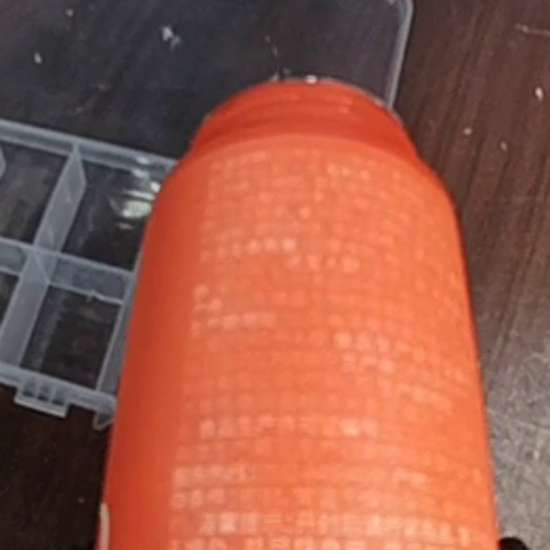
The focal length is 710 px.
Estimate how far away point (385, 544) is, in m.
0.063
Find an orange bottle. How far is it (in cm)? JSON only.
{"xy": [299, 540], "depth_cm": 6.2}
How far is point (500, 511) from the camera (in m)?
0.162
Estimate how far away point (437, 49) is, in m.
0.236
